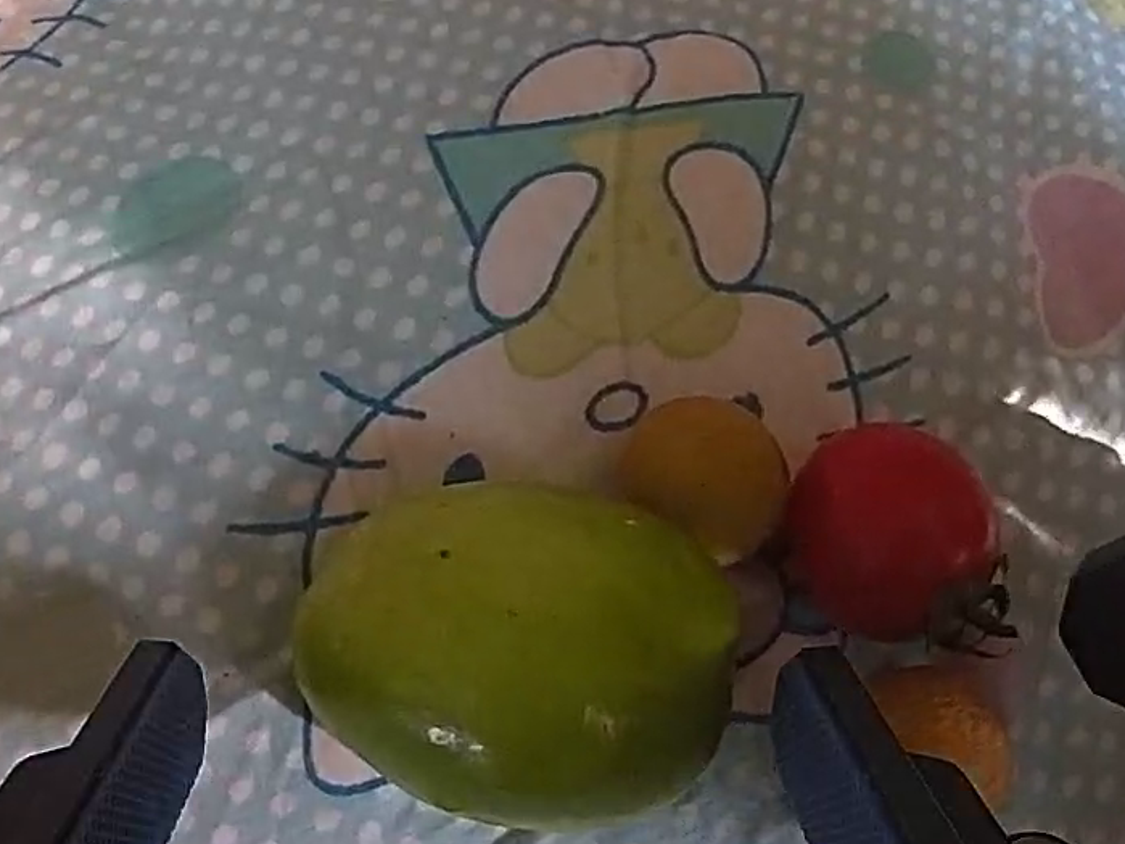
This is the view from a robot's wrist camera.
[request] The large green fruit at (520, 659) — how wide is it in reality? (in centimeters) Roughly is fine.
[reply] 5
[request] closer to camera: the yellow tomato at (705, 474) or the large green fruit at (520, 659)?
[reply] large green fruit
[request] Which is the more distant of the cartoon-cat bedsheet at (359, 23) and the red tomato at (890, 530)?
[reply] cartoon-cat bedsheet
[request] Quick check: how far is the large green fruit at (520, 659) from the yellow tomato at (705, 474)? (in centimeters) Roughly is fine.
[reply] 4
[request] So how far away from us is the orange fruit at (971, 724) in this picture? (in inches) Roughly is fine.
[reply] 4
